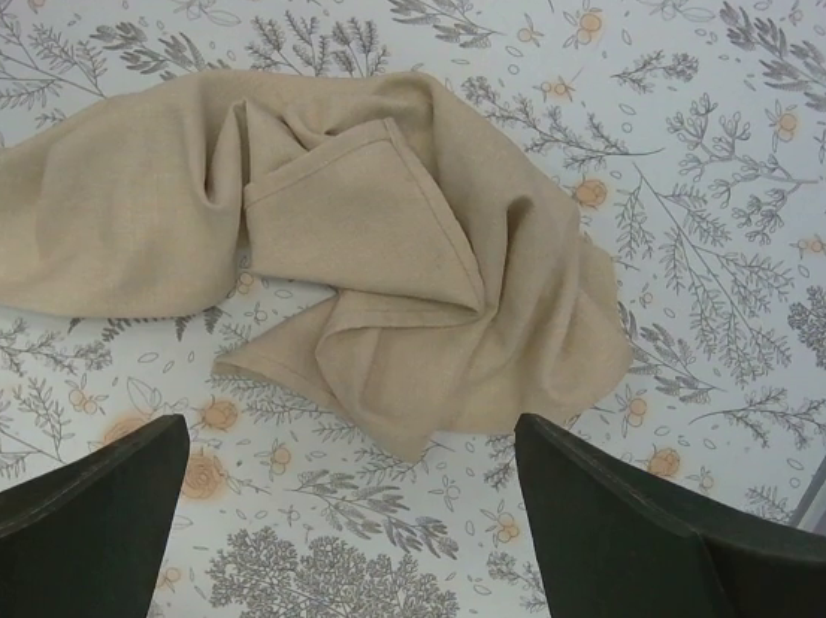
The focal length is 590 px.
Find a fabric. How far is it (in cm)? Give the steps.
Pixel: (471, 317)
Opposite edges: (42, 134), (625, 342)
Size in pixels = √((625 - 42)² + (342 - 134)²) = 619 px
True size ≈ 34.8 cm
Distance from the camera = focal length · true size / size in pixels = 590 · 34.8 / 619 = 33.2 cm
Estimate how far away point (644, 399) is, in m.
0.359
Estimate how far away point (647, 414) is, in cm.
35.9
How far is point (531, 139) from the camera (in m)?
0.360
